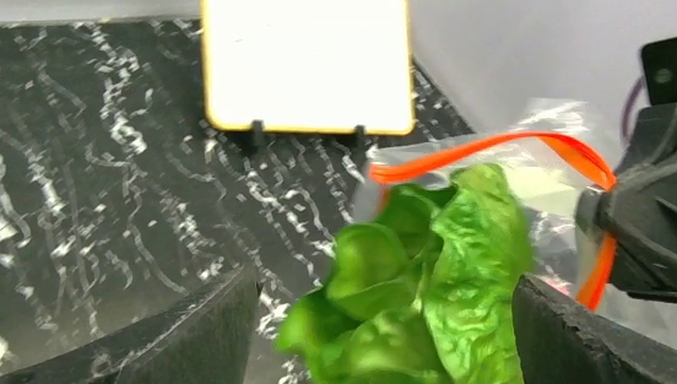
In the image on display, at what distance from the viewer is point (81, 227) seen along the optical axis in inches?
20.17

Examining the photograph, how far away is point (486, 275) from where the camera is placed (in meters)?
0.18

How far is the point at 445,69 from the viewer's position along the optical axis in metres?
0.97

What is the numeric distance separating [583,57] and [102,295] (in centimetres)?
71.0

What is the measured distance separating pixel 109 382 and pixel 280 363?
45.5 cm

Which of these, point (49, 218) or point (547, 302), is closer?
point (547, 302)

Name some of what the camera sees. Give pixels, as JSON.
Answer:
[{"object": "zipper", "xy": [467, 147]}, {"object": "cabbage", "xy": [431, 292]}]

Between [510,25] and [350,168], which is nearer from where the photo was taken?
[350,168]

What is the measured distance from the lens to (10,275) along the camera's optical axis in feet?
1.52

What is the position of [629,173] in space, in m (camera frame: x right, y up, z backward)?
(0.124, 0.008, -0.214)

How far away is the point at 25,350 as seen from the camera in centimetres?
43.2

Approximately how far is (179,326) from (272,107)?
0.57 m

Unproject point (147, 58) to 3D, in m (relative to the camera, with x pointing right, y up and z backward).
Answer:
(-0.231, 0.163, -0.679)

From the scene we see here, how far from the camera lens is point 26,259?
0.48m

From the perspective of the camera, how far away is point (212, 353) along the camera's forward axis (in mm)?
112

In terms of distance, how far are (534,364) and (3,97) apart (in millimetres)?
603

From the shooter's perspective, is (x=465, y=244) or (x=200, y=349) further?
(x=465, y=244)

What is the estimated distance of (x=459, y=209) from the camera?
186mm
